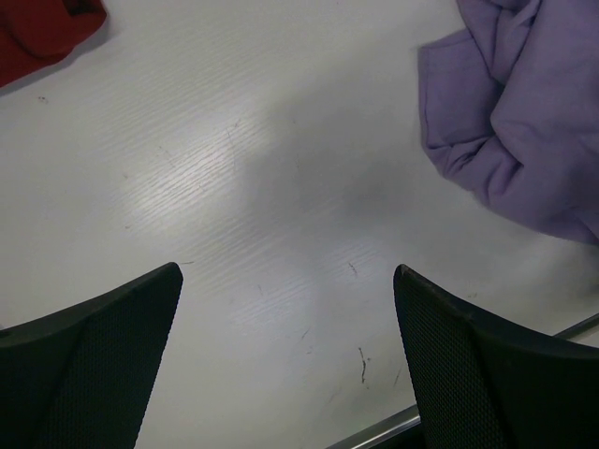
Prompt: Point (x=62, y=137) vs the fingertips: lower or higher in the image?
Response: higher

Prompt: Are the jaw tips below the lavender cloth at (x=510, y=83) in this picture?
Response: yes

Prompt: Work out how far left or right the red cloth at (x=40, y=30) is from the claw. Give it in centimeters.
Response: left 16 centimeters

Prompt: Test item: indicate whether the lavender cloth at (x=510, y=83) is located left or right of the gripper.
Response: right

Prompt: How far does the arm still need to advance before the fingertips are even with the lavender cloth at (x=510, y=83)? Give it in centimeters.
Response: roughly 18 centimeters

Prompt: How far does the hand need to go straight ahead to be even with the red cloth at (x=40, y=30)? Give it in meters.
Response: roughly 0.16 meters

